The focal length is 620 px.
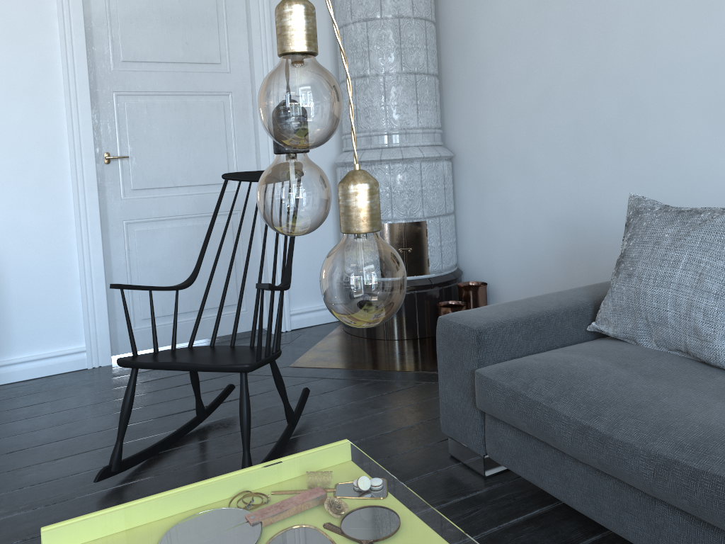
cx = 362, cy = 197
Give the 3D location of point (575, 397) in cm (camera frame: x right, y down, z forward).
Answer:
(55, 52, 162)

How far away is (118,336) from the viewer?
3.49m

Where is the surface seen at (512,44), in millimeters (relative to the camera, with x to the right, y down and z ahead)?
(800, -812, 3316)

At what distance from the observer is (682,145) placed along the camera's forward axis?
2.51m

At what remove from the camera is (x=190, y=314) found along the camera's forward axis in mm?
3682

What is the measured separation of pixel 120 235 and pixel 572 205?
7.95 ft

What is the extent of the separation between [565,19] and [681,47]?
2.11 ft

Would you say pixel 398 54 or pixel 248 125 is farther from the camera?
pixel 248 125

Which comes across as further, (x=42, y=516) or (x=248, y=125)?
(x=248, y=125)

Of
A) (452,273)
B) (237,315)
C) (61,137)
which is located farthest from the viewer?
(452,273)

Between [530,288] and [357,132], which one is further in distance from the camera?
[357,132]

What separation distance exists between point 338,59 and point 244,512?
8194 millimetres

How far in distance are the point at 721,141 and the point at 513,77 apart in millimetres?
1195

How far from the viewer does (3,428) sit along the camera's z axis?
8.50ft

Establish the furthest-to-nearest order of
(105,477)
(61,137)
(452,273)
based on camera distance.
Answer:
(452,273), (61,137), (105,477)

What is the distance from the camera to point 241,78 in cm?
380

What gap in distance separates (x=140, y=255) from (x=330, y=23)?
6.09 ft

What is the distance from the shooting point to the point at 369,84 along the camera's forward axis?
356cm

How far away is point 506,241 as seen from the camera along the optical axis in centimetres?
348

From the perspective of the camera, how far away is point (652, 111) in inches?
103

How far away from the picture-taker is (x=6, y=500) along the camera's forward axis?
1.99m

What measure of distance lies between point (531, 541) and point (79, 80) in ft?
9.77

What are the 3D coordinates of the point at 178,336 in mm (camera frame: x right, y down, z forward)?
(-1074, 813, 3644)
